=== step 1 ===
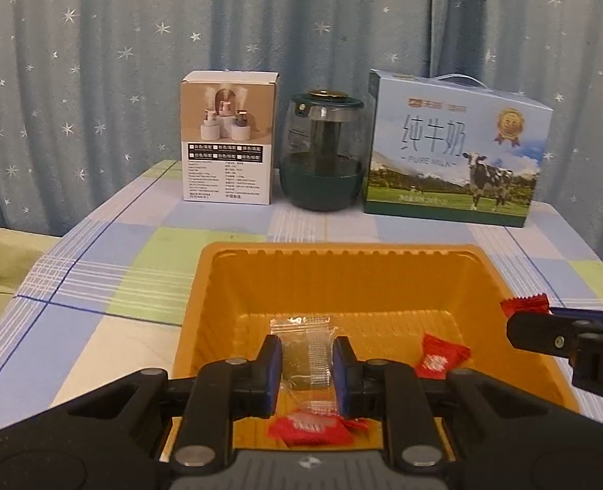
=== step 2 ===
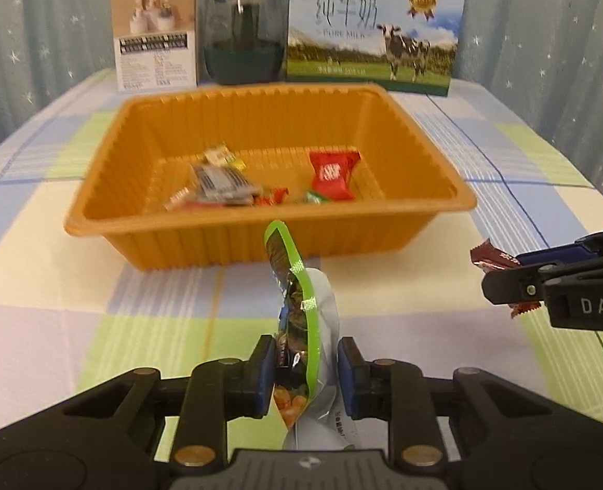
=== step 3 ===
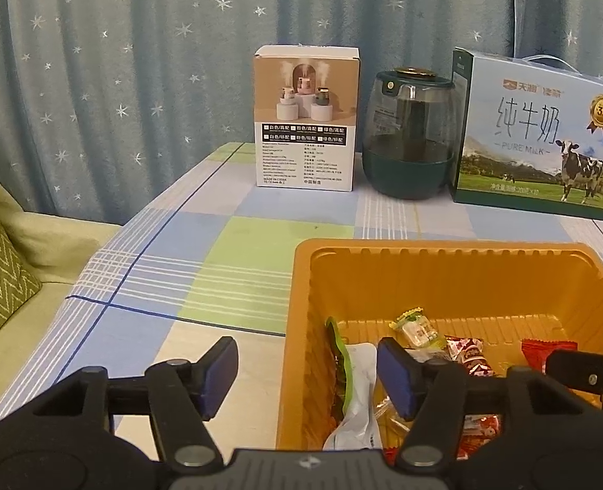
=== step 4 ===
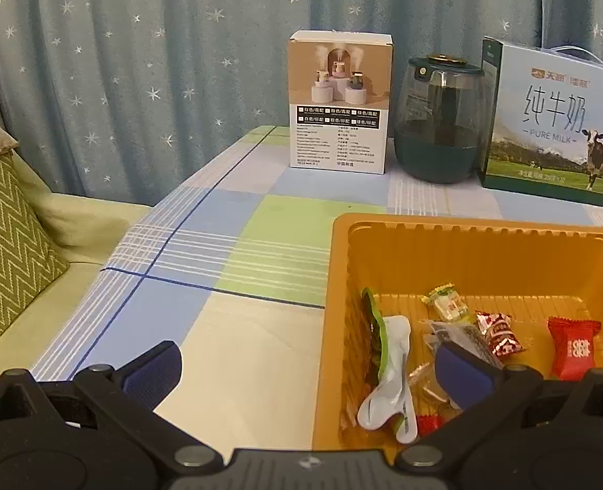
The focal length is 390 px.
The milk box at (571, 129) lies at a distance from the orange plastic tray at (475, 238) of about 0.29 m.
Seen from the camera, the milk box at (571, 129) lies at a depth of 0.41 m.
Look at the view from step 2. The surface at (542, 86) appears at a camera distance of 0.74 m.
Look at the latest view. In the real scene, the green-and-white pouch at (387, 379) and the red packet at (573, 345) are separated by 0.15 m, point to point.
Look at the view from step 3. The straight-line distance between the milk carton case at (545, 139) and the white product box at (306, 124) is 0.32 m.
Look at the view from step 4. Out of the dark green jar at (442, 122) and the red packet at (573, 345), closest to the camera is the red packet.
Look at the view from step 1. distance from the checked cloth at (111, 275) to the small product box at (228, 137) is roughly 0.25 m
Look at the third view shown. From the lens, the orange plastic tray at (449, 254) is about 0.29 m away.
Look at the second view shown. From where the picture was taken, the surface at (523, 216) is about 0.35 m away.
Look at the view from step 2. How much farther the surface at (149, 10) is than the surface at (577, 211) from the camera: 0.11 m.
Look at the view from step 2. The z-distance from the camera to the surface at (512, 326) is 0.24 m.
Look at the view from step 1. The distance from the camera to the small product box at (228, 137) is 0.52 m.
